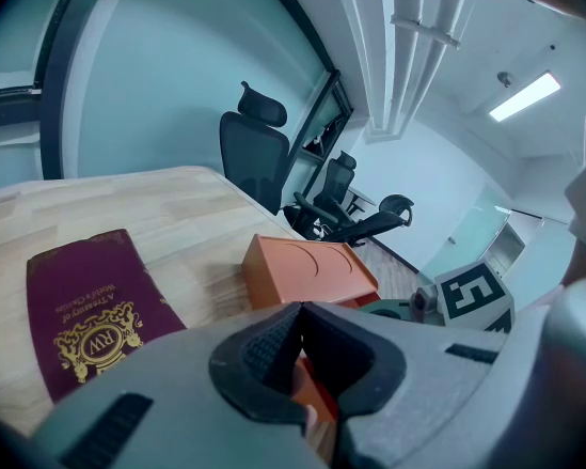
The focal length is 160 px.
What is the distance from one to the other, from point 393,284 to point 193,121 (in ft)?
9.292

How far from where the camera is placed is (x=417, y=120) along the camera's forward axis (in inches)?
81.05

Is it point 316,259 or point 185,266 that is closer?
point 185,266

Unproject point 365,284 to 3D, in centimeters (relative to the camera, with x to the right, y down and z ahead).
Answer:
(15.0, 10.6, 31.2)

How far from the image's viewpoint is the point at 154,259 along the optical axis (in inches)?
8.57

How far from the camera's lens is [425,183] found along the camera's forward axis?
7.648 ft

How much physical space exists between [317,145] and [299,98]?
106.9 cm

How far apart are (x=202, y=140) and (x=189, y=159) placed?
0.132 meters

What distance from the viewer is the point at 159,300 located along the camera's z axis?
0.148 meters

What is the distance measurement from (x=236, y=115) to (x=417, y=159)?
10.303 ft

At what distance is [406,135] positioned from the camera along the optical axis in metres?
2.233

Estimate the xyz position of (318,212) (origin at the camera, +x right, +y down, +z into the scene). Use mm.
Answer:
(165, -145, 1022)

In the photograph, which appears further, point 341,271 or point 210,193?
point 210,193

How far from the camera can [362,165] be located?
8.834 feet

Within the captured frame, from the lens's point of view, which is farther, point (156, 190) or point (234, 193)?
point (234, 193)

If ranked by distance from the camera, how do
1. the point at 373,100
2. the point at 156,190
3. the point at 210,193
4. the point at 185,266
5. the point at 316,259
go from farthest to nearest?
the point at 373,100 → the point at 210,193 → the point at 156,190 → the point at 316,259 → the point at 185,266

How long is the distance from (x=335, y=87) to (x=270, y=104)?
3.568ft

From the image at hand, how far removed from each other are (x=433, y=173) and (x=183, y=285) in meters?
3.568

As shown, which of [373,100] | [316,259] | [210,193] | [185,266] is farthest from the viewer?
[373,100]

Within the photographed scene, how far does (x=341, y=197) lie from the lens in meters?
2.143

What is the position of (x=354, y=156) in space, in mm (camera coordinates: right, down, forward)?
(1032, -1299, 2407)

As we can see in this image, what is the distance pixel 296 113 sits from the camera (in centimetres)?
121.7

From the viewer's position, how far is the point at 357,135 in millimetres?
1927
